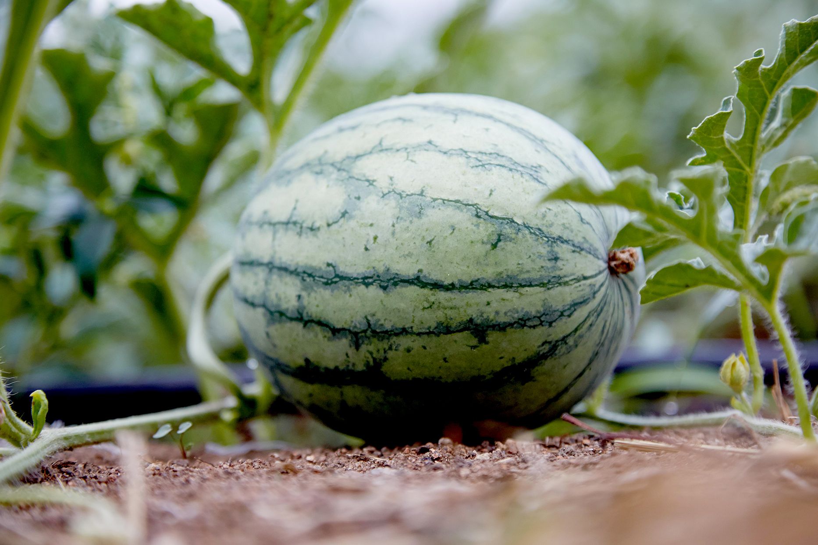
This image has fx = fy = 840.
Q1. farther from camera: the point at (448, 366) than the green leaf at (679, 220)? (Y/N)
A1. Y

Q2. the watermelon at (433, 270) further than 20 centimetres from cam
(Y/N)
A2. Y

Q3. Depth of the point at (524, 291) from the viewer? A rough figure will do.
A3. The picture puts the point at (524, 291) at a depth of 48 centimetres.

